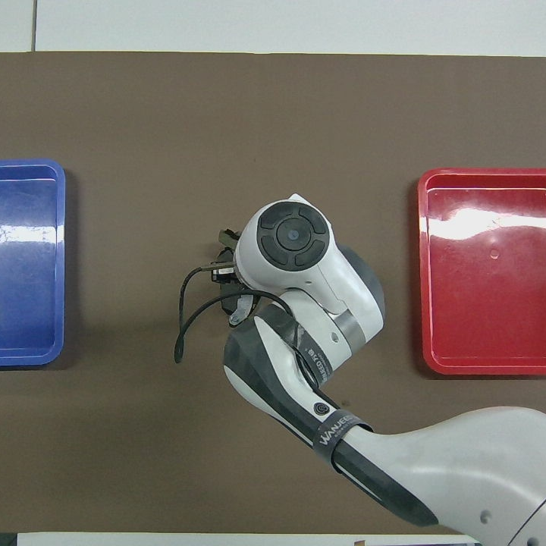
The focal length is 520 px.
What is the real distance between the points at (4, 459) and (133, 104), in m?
0.616
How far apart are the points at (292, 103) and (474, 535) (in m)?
0.707
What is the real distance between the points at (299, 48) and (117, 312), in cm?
55.2
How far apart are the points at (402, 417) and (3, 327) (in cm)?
66.2
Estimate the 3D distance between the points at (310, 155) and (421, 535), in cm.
63.7
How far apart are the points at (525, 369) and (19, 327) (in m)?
0.809
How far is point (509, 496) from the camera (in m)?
0.360
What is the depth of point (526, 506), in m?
0.352
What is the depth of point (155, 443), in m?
0.830
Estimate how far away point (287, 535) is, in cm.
81.1
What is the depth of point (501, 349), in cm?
84.2
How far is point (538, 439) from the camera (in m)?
0.376
